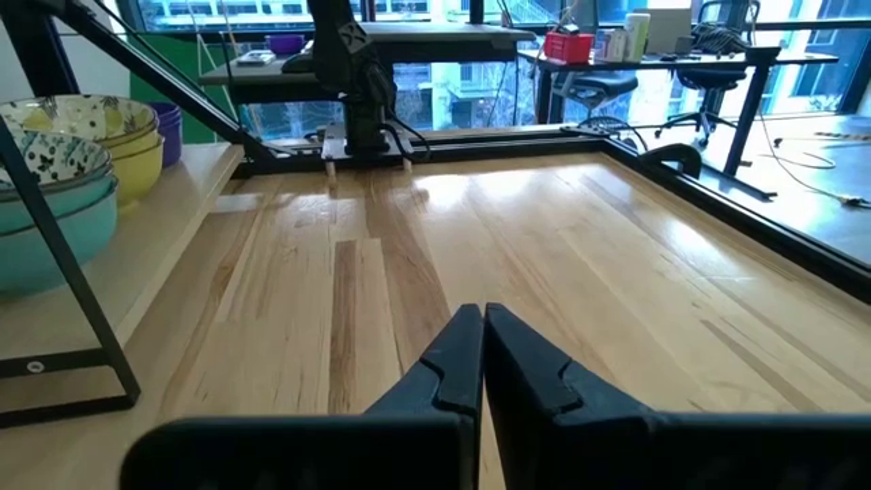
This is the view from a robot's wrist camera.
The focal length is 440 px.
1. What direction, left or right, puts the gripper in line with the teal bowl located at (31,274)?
left
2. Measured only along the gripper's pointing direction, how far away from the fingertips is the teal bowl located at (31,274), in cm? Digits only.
14.1
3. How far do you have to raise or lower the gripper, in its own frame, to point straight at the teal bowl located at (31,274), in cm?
down by 4.9
